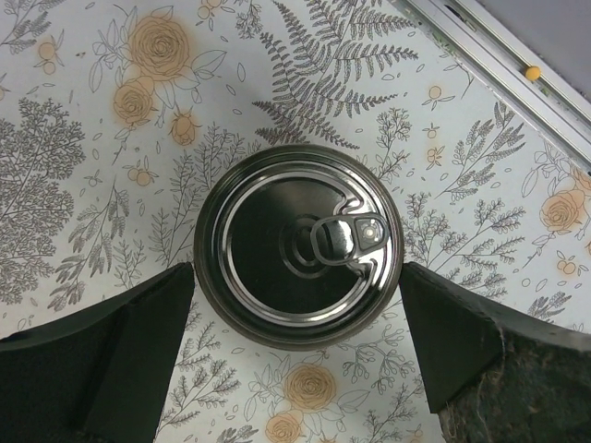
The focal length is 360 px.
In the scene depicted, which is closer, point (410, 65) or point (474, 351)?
point (474, 351)

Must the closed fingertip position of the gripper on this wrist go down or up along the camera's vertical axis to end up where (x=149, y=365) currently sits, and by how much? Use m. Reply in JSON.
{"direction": "down", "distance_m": 0.024}

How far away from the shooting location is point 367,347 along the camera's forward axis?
0.877 ft

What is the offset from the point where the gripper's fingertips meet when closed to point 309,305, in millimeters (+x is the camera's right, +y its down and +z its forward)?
(5, 15, 3)

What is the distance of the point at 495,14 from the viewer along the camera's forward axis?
10.93 inches

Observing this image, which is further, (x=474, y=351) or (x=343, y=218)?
(x=343, y=218)

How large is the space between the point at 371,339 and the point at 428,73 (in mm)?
191

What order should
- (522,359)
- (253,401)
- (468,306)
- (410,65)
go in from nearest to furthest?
1. (522,359)
2. (468,306)
3. (410,65)
4. (253,401)

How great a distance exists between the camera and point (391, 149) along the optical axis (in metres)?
0.249

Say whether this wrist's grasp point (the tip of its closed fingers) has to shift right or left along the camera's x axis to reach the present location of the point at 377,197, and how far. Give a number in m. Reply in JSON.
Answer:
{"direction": "right", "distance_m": 0.034}

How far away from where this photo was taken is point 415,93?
0.245m

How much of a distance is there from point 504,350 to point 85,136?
0.277 meters

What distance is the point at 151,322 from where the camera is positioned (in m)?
0.111

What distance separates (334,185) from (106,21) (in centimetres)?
21.1

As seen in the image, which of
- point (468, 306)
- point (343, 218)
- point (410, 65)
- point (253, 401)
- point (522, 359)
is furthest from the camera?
point (253, 401)

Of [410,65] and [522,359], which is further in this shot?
[410,65]

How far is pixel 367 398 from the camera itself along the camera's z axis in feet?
0.894

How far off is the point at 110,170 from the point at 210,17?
4.94 inches

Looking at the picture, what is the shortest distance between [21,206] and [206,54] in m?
0.172

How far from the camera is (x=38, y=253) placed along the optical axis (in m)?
0.263

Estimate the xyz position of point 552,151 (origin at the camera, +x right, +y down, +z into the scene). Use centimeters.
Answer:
(17.6, -5.1, 24.8)

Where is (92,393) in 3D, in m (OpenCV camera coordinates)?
(-0.046, 0.038, 0.080)

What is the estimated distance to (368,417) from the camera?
0.274 metres

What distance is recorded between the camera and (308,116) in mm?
248

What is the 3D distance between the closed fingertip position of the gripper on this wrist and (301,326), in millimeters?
24

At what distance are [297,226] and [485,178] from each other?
0.548ft

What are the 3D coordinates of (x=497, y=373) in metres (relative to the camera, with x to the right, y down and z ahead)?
(0.042, 0.031, 0.076)
